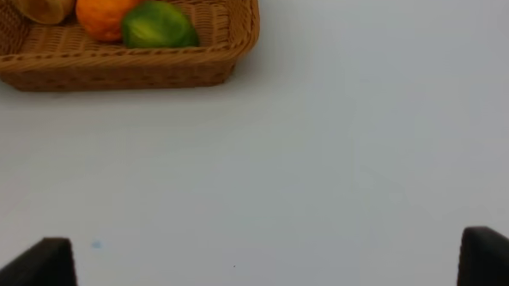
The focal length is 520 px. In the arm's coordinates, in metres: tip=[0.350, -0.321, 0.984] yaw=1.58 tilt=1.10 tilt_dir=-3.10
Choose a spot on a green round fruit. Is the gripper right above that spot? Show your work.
Green round fruit: pixel (157, 23)
Where the gripper would land: below the image
Gap right in the image ≈ -0.103 m
Gap up in the image ≈ 0.352 m
Image right, in the arm's axes = (cos(yaw), sin(yaw)) = (cos(1.58), sin(1.58)) = (-0.009, 1.000)
Image up, in the arm's axes = (-sin(yaw), cos(yaw)) = (-1.000, -0.009)
Move = gap right * image right + gap up * image up = -0.103 * (-0.009, 1.000) + 0.352 * (-1.000, -0.009) = (-0.351, -0.106) m
Goal = tip + move = (0.350, -0.321) + (-0.351, -0.106) = (-0.001, -0.427) m
Length of the move = sqrt((-0.351)^2 + (-0.106)^2) = 0.367 m
Lined up (within 0.02 m)? 0.367 >= 0.02, so no
